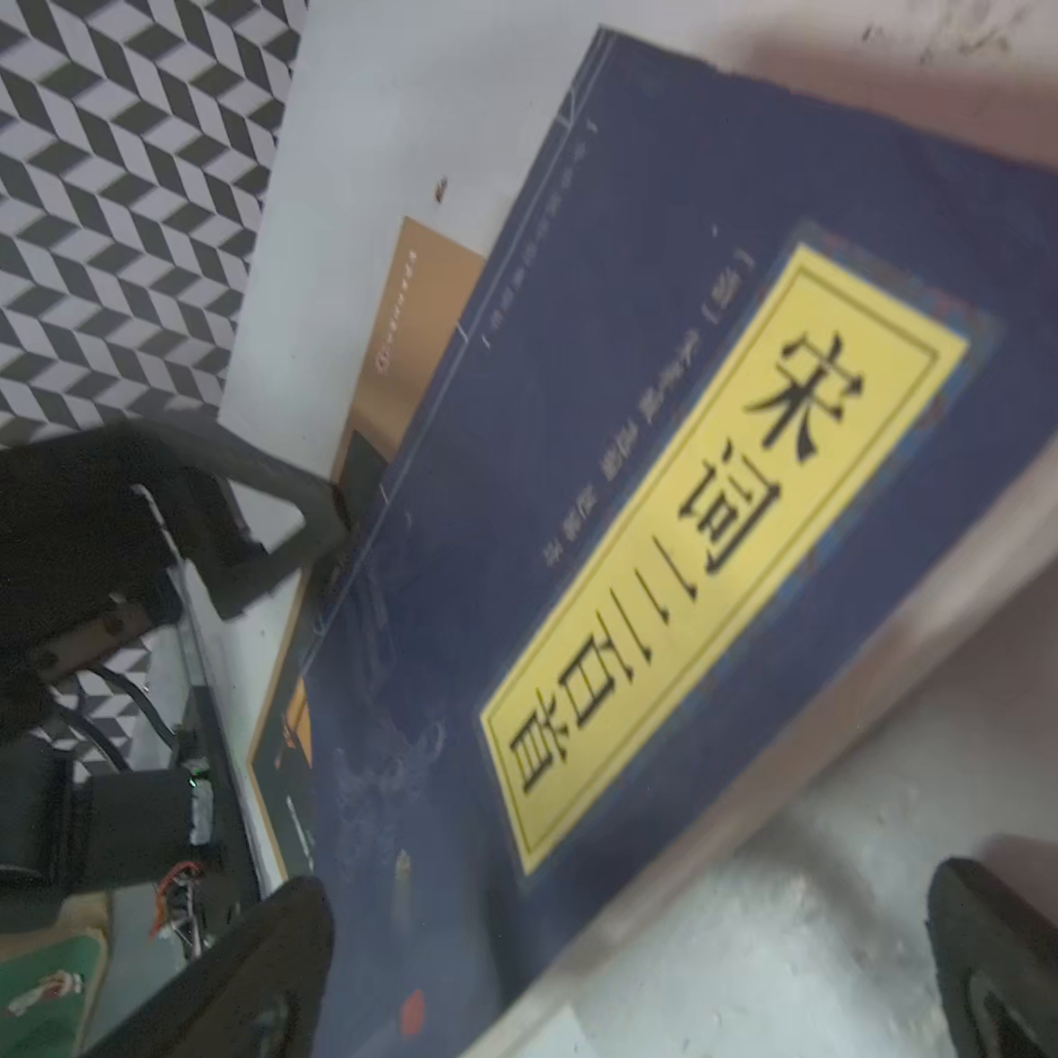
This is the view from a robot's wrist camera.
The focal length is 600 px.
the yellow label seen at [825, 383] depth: 76 mm.
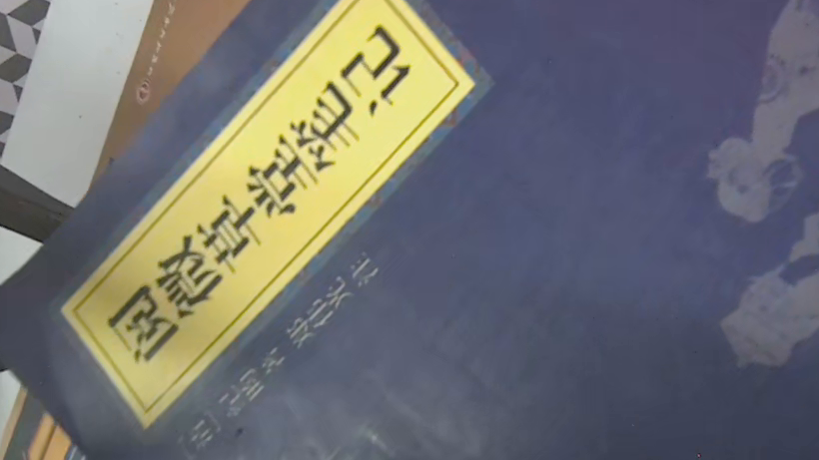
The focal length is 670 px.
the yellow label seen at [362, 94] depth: 120 mm.
